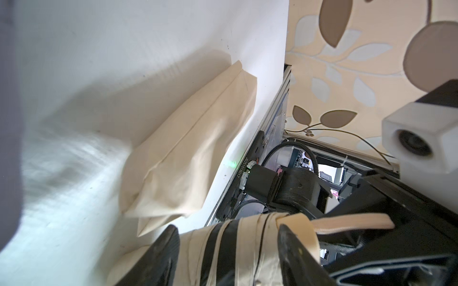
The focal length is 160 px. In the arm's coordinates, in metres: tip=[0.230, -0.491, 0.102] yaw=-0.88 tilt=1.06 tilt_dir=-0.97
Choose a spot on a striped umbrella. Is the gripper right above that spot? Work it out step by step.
Striped umbrella: at (222, 242)
Going straight down, the gripper lands at: (141, 182)
Offset right in the image ≈ 0.007 m
Offset up in the image ≈ -0.029 m
Image right, in the arm's axes = (cos(yaw), sin(yaw)) = (cos(-0.88), sin(-0.88)) = (0.637, -0.771)
Image up, in the arm's axes = (-sin(yaw), cos(yaw)) = (0.771, 0.637)
Move = offset right * image right + offset up * image up = 0.007 * (0.637, -0.771) + (-0.029) * (0.771, 0.637) = (-0.018, -0.024) m
Goal = tip + move = (0.230, -0.491) + (-0.018, -0.024) = (0.212, -0.515) m
Distance to move = sqrt((-0.018)^2 + (-0.024)^2) = 0.030 m
Lined up (within 0.02 m)? 0.030 >= 0.02, so no
